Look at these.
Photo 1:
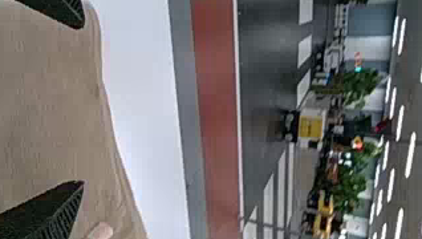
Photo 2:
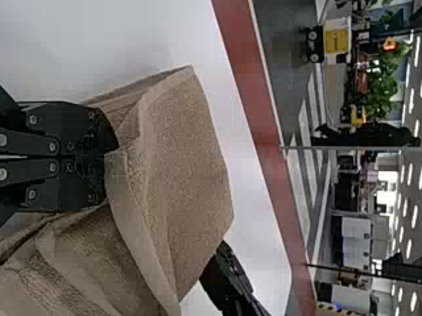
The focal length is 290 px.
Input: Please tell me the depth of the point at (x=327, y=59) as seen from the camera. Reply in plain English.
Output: Measured from the camera, the point at (x=327, y=59) is 4.85 m away.
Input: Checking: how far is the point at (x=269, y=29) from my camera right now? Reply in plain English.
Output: Along the camera's viewing axis, the point at (x=269, y=29) is 3.20 m out.
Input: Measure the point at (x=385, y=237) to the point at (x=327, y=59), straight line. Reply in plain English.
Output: The straight-line distance between the point at (x=385, y=237) and the point at (x=327, y=59) is 6.69 m.
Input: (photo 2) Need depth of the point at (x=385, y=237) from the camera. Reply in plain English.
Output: Seen from the camera, the point at (x=385, y=237) lies at a depth of 8.77 m.
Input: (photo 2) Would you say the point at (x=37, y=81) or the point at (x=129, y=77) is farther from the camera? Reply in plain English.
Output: Of the point at (x=37, y=81) and the point at (x=129, y=77), the one sitting further away is the point at (x=129, y=77).
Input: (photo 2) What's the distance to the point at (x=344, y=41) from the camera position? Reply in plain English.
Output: Measured from the camera, the point at (x=344, y=41) is 4.59 m away.
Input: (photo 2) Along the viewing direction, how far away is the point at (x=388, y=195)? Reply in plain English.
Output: Seen from the camera, the point at (x=388, y=195) lies at a depth of 9.61 m.
